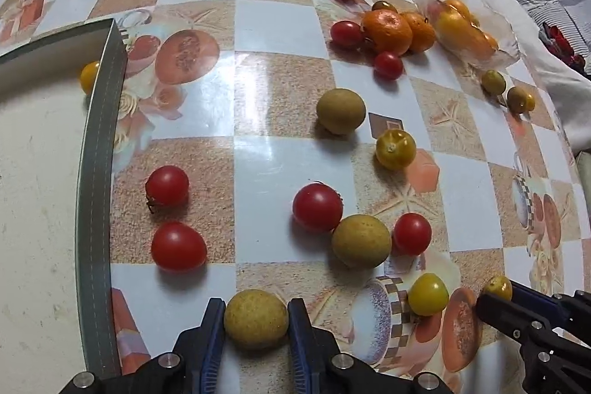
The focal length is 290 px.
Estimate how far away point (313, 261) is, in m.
0.134
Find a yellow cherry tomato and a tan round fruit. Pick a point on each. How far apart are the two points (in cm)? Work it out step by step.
Yellow cherry tomato: pixel (429, 294), depth ≈ 12.0 cm
Tan round fruit: pixel (255, 319), depth ≈ 10.3 cm
Offset across the image ≈ 8.6 cm
Depth offset = 12.0 - 10.3 = 1.7 cm
Total distance = √(offset across the image² + depth offset²) = √(8.6² + 1.7²) = 8.8 cm
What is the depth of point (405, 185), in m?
0.147
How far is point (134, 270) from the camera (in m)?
0.126
